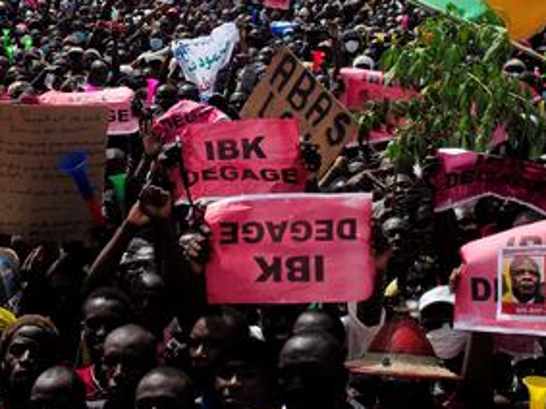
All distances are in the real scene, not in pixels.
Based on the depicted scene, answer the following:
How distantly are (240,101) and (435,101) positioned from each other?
4.50 meters

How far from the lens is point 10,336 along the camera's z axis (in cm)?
503

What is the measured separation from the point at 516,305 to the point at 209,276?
1137 millimetres

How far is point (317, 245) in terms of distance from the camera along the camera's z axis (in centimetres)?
545

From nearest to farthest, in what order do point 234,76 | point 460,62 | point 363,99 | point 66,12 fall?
1. point 460,62
2. point 363,99
3. point 234,76
4. point 66,12

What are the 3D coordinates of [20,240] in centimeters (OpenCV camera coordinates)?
(-110, 16, 662)

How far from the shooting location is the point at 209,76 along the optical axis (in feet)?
40.3

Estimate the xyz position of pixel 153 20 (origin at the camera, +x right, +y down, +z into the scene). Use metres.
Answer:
(-1.68, -2.58, 21.19)

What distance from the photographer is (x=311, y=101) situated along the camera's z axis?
26.5 feet

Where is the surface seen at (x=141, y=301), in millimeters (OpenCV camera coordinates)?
(-477, 354, 5499)

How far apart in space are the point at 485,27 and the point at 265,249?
3027mm

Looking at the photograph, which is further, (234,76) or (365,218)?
(234,76)

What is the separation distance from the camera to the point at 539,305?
4968 mm

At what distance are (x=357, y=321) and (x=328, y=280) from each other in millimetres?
211

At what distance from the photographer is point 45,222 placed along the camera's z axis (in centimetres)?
664

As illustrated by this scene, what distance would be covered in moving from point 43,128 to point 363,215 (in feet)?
6.38

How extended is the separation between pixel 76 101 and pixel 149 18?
12.6 m

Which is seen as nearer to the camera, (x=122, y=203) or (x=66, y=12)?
(x=122, y=203)

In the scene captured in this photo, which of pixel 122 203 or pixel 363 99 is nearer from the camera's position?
pixel 122 203

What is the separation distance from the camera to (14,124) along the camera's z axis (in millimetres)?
6769

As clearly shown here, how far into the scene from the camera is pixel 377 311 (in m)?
5.62

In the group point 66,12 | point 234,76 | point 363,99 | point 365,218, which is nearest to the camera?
point 365,218

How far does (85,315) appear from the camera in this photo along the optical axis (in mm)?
5315
